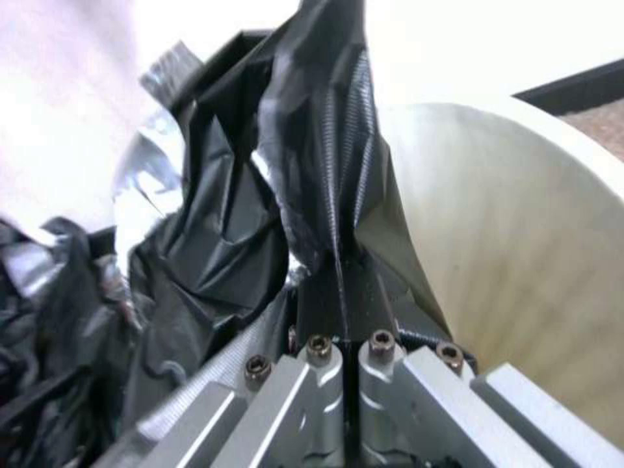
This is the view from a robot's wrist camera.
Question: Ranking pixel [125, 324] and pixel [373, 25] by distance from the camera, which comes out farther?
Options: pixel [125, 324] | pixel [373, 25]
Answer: pixel [125, 324]

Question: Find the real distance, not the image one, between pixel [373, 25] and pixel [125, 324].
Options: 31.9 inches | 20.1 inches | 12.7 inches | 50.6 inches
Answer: 20.1 inches

